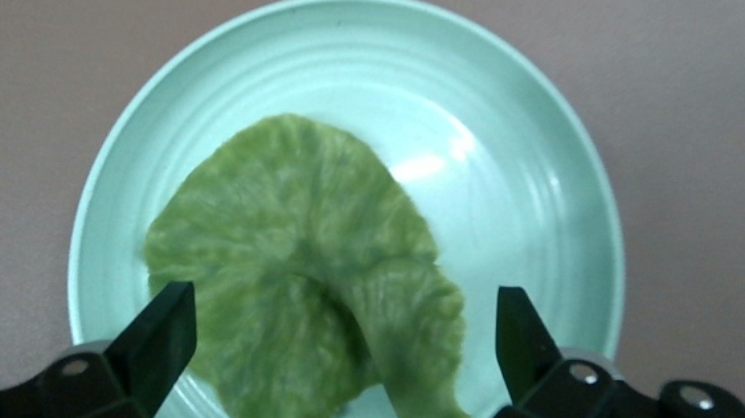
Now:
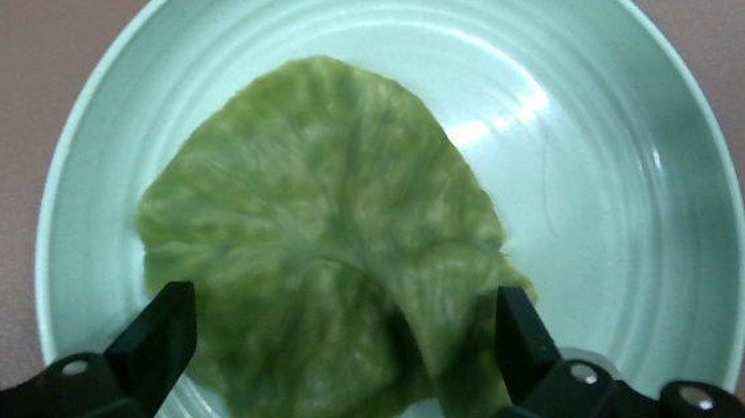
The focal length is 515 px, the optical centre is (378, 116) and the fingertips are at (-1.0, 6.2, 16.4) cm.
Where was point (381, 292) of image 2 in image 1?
[338, 299]
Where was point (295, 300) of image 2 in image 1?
[271, 308]
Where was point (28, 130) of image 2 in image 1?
[52, 176]
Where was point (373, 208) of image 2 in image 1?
[332, 232]
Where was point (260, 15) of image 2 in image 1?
[240, 79]
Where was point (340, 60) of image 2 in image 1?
[304, 116]
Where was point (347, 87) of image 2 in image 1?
[310, 138]
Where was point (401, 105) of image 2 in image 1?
[353, 151]
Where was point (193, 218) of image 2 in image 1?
[189, 245]
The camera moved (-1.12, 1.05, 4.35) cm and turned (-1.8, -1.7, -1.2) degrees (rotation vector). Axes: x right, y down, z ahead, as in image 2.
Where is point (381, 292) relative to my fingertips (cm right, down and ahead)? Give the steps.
Same point in image 1: (338, 299)
Lens distortion: small
With the camera's turn undone = (338, 299) rotated by (1.8, 1.7, 1.2) degrees = (350, 280)
Parallax in x = 350 - 381 = -31 px
Pixels from centre = 350 - 378 = -28 px
Depth = (focal length * move right - pixels from centre * move ahead) / parallax = (515 * (-1.12) - (-28) * 4.35) / (-31) = (-576.8 - (-121.8)) / (-31) = -455 / (-31) = 14.7 cm
Right of the camera = (x - centre x) * depth / focal length = (381 - 378) * 14.7 / 515 = 0.1 cm
Down from the camera = (y - centre y) * depth / focal length = (292 - 116) * 14.7 / 515 = 5.0 cm
Offset = (right, down, depth) - fingertips = (0.1, 5.0, 14.7) - (-1.0, 6.2, 16.4) = (1.1, -1.2, -1.7) cm
Between the fingers? maybe
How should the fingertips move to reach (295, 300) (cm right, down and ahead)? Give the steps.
Same point in image 1: (271, 308)
Lens distortion: small
With the camera's turn undone = (271, 308) rotated by (1.8, 1.7, 1.2) degrees = (284, 287)
Parallax in y = 287 - 300 = -13 px
Pixels from centre = 287 - 116 = 171 px
Depth = (focal length * move down - pixels from centre * move ahead) / parallax = (515 * 1.05 - 171 * 4.35) / (-13) = (540.75 - 743.85) / (-13) = -203.1 / (-13) = 15.6 cm
Right of the camera = (x - centre x) * depth / focal length = (295 - 378) * 15.6 / 515 = -2.5 cm
Down from the camera = (y - centre y) * depth / focal length = (300 - 116) * 15.6 / 515 = 5.6 cm
Offset = (right, down, depth) - fingertips = (-2.5, 5.6, 15.6) - (-1.0, 6.2, 16.4) = (-1.5, -0.6, -0.8) cm
Between the fingers? yes
